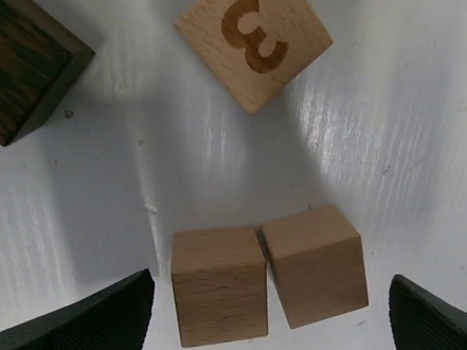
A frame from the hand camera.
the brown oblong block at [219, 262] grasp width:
2.9 centimetres.
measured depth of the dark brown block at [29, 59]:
9.6 centimetres.
